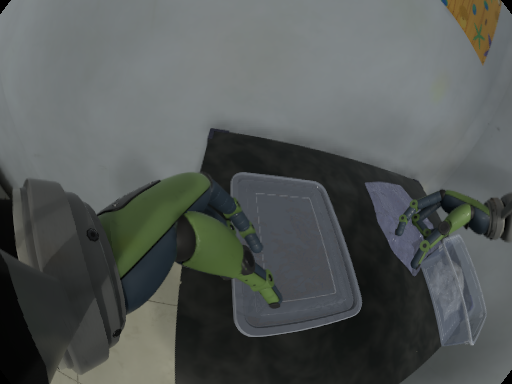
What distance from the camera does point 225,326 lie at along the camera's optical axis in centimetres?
16.8

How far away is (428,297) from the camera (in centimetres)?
23.1

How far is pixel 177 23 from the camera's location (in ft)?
0.769

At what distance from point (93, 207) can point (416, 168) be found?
1410 millimetres

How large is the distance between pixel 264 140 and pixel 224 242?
1.207 ft

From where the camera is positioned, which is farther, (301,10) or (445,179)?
(445,179)

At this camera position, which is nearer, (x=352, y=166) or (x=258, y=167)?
(x=258, y=167)

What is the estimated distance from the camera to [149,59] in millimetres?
281

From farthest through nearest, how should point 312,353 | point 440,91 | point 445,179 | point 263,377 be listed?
point 445,179 > point 440,91 > point 312,353 > point 263,377

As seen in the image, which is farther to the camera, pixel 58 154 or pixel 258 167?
pixel 58 154

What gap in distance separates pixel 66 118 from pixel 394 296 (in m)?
0.911

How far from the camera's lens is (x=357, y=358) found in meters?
0.155

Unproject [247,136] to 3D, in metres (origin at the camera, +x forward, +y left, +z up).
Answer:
(0.420, 0.020, 0.128)

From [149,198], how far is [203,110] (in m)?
0.383

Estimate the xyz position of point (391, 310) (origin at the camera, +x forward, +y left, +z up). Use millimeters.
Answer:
(209, -224, -196)

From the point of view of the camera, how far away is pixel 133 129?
0.404 meters

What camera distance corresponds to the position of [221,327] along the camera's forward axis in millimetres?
166

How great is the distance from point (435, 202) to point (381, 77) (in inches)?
12.33

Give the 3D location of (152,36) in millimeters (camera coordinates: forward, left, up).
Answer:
(244, 208, 313)

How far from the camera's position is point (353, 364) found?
0.488ft

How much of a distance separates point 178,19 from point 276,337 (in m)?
0.529

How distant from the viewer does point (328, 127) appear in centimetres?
43.7

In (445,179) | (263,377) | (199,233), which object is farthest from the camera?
(445,179)
